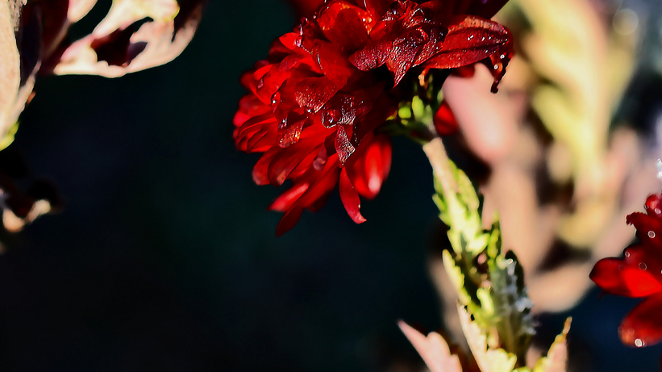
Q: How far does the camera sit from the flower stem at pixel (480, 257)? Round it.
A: It's roughly 18 cm from the lens.
